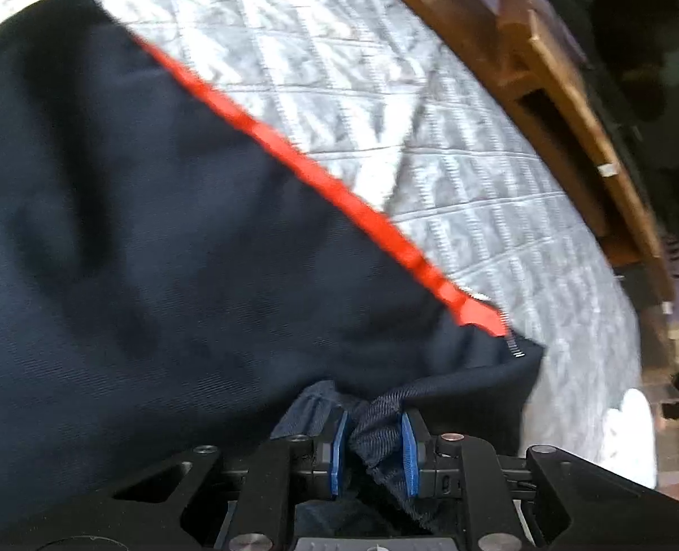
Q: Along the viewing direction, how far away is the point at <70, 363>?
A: 126 millimetres
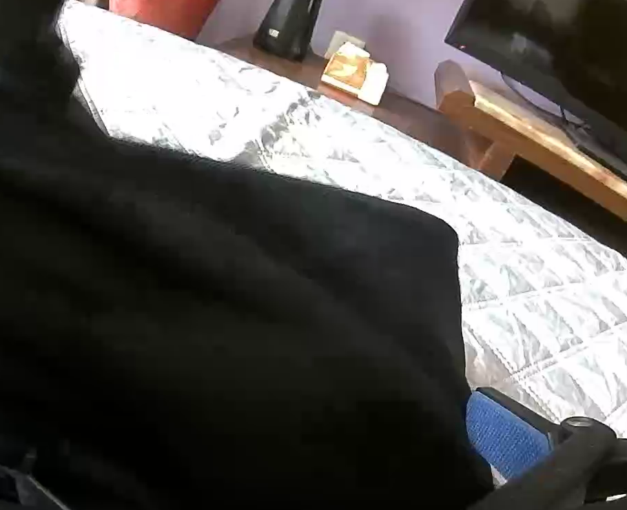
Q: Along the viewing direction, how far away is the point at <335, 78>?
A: 1067 millimetres
